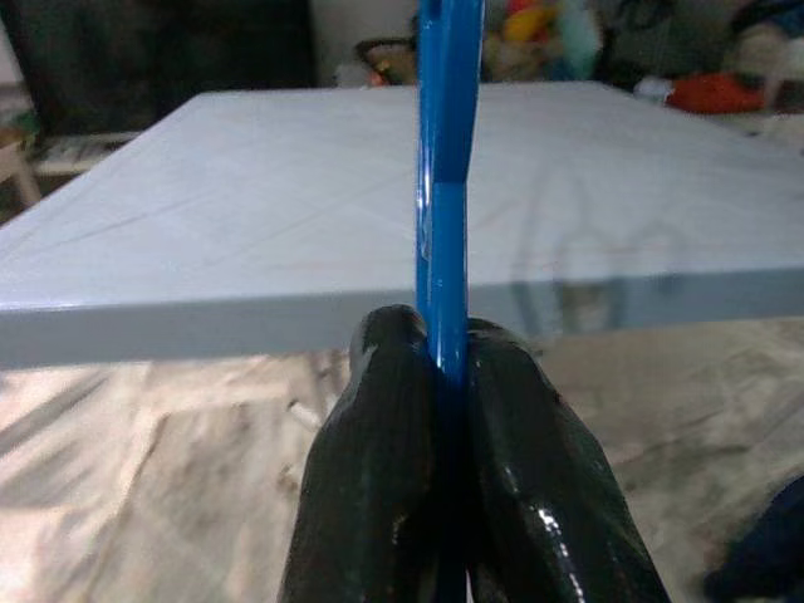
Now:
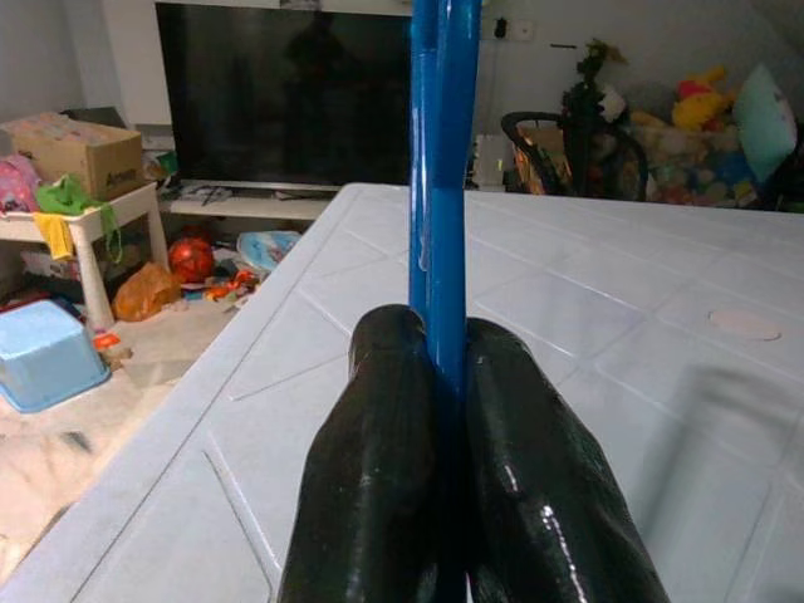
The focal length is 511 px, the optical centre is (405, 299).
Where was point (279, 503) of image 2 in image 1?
[153, 200]
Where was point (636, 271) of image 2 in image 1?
[408, 114]
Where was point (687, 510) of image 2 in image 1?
[373, 180]
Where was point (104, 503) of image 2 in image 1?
[51, 210]
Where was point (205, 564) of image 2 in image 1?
[114, 215]
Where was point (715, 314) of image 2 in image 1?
hidden
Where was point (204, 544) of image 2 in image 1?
[112, 212]
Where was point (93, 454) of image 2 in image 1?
[15, 392]
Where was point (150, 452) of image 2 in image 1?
[72, 196]
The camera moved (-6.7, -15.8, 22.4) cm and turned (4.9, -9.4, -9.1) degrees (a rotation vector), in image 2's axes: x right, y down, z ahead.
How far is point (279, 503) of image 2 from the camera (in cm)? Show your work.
Match in image 1: (153, 200)
Lens distortion: small
With the camera's turn undone = (153, 200) rotated by (-4.9, 9.4, 9.1) degrees = (266, 220)
Parallax in y = 220 - 503 = -283 px
Pixels from centre = 220 - 299 = -79 px
Depth = (focal length · move down - pixels from centre · move ahead) / parallax = (511 · (-15.8) - (-79) · 22.4) / (-283) = (-8073.8 - (-1769.6)) / (-283) = -6304.2 / (-283) = 22.3 cm
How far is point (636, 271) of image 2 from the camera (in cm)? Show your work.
Match in image 1: (408, 114)
Lens distortion: small
With the camera's turn undone = (408, 114) rotated by (-4.9, 9.4, 9.1) degrees = (517, 168)
Parallax in x = 517 - 636 = -119 px
Pixels from centre = 517 - 405 = 112 px
Depth = (focal length · move right - pixels from centre · move ahead) / parallax = (511 · (-6.7) - 112 · 22.4) / (-119) = (-3423.7 - 2508.8) / (-119) = -5932.5 / (-119) = 49.9 cm
